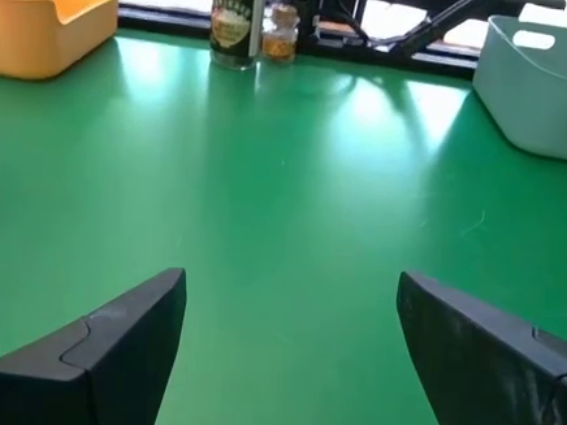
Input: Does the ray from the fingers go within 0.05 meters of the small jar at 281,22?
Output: no
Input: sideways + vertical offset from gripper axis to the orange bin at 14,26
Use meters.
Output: 0.222 meters to the left and 0.087 meters up
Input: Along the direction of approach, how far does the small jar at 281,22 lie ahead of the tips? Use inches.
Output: approx. 17.1 inches
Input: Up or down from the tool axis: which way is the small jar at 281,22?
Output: up
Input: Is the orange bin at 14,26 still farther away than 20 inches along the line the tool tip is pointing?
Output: no
